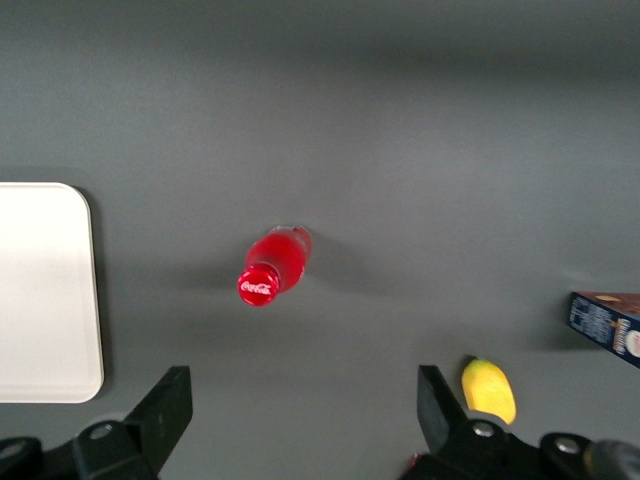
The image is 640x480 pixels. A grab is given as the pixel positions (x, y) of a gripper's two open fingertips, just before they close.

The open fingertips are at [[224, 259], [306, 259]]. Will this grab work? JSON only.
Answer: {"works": true}

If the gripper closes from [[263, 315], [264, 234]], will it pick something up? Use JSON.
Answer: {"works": true}

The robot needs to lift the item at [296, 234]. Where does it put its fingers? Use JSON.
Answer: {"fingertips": [[265, 228], [268, 321]]}

